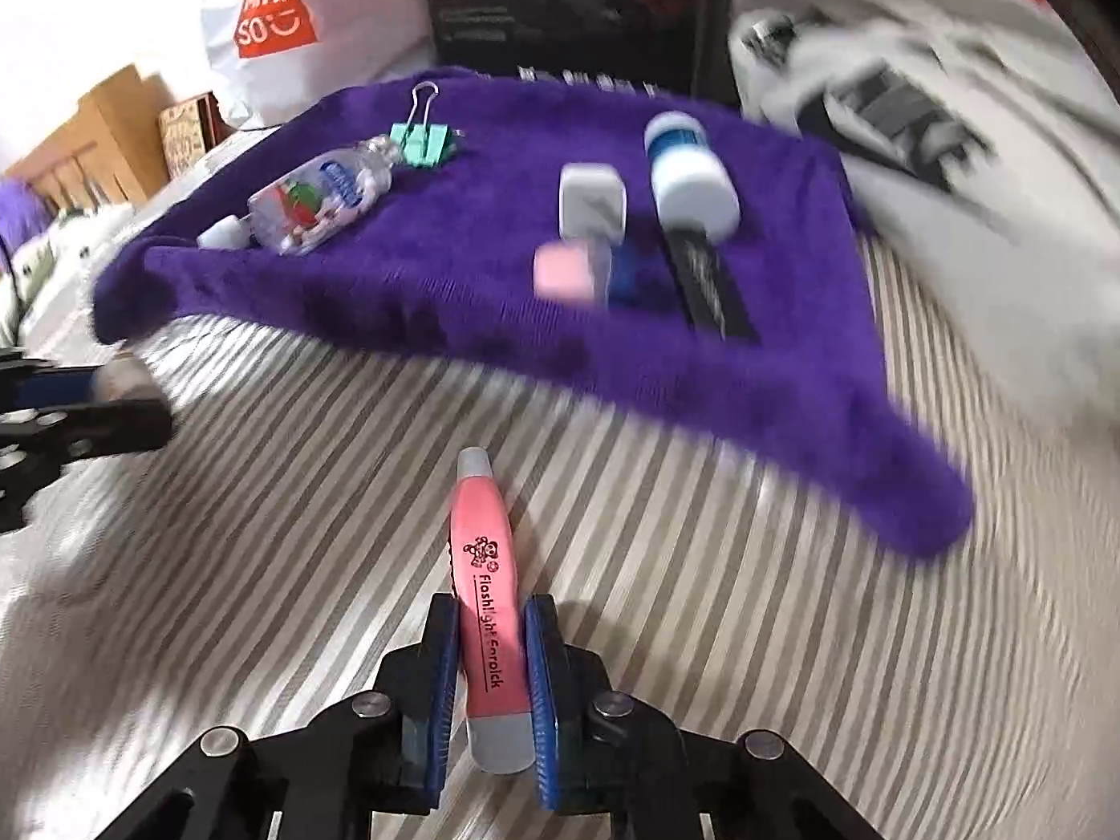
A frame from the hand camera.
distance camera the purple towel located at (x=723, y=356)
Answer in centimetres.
11.3 cm

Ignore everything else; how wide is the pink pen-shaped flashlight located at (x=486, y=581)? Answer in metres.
0.014 m

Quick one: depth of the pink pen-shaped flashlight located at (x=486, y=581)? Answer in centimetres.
12.1 cm

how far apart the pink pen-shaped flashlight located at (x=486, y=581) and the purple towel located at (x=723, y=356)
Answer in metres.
0.083 m

